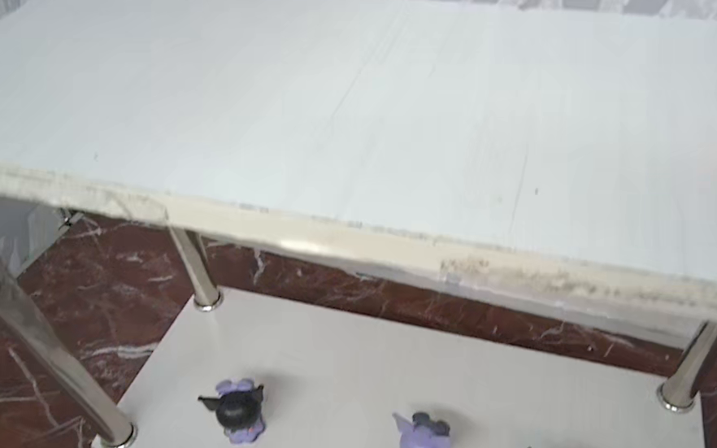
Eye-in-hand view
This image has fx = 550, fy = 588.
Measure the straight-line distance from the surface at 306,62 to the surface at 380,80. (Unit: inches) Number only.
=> 1.7
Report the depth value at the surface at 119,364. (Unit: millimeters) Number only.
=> 615
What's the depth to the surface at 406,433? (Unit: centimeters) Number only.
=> 41.1
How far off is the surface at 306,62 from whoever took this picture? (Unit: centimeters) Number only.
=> 30.5
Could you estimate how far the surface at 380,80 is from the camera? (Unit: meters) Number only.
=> 0.285
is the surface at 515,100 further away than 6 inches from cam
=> yes
